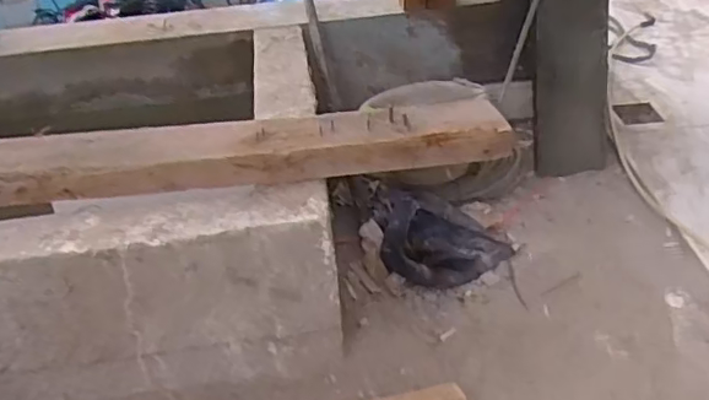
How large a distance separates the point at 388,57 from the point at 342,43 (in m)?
0.119

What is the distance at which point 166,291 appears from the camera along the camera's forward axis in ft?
3.134

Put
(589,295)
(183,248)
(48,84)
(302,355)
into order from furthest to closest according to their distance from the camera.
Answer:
(48,84) → (589,295) → (302,355) → (183,248)

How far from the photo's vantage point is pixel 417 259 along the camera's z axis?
4.088 feet

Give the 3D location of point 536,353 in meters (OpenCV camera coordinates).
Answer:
(0.287, 0.243, 1.091)

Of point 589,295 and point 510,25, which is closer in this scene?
point 589,295

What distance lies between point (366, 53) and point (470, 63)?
25.4cm

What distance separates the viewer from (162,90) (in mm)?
1535

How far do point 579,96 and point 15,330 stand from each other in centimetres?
116.7

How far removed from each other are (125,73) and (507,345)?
3.276 ft

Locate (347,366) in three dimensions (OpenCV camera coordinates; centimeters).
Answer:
(-1.1, 26.1, 108.7)

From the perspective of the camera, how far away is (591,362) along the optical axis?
1.079m

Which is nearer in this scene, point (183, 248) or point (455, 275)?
point (183, 248)

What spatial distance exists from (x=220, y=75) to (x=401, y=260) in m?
0.616

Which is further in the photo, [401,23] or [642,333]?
[401,23]

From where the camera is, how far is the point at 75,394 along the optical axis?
104.6cm

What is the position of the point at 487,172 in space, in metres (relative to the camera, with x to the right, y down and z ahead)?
(0.276, -0.057, 1.437)

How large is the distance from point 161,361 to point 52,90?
0.771m

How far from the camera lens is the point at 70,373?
1020 mm

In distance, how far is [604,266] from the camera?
1260 millimetres

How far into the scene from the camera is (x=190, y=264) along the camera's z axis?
927 mm

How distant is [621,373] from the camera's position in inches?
41.80

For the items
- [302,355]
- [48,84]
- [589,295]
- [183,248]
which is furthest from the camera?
[48,84]
